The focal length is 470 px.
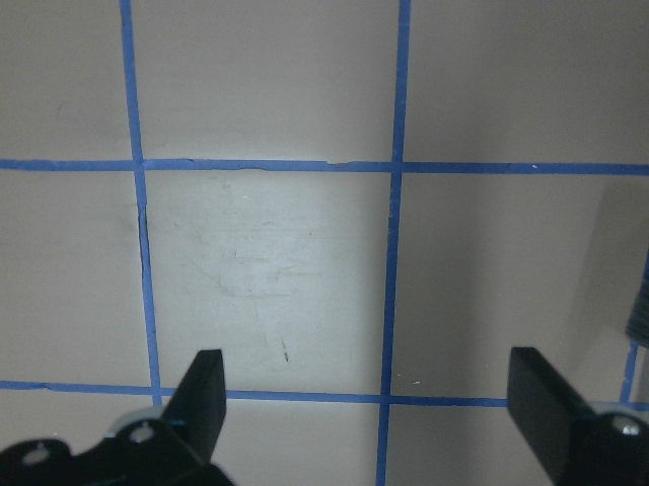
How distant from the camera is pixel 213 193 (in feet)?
1.457

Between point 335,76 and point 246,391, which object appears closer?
point 335,76

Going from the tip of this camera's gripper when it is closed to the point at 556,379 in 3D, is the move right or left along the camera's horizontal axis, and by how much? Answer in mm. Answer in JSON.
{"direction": "right", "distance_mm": 46}

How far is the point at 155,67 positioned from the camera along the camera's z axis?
419 mm

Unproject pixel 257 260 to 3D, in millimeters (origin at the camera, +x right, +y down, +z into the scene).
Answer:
(-73, 18, 458)

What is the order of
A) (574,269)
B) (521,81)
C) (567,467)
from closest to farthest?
(567,467)
(521,81)
(574,269)

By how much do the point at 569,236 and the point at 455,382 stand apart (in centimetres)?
18.0

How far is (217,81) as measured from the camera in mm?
419

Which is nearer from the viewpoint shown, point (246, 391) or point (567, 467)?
point (567, 467)

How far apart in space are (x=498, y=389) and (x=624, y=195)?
0.721 feet

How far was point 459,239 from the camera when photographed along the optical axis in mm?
444

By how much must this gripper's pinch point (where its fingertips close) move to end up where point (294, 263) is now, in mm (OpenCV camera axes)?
(-48, -17, 298)

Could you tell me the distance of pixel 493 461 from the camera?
49.9 cm

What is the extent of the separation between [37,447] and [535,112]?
426 millimetres

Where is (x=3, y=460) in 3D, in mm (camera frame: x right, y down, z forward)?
(-63, 42, 90)

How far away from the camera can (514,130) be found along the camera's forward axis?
418mm

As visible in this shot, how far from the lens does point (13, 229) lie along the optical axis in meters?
0.461

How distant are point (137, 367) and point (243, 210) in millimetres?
205

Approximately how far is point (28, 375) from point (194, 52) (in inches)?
14.82

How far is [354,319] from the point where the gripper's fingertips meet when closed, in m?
0.311

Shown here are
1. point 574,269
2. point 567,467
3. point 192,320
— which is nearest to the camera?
point 567,467

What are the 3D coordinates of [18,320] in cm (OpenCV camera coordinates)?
(-32.2, 8.1, 48.4)

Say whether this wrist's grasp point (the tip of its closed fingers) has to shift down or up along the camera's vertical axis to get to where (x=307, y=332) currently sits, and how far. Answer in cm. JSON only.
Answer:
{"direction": "down", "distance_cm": 5.2}

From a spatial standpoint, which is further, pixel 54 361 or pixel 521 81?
pixel 54 361

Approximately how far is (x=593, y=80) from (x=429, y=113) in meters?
0.141

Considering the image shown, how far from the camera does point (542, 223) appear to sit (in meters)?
0.436

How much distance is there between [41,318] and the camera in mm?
483
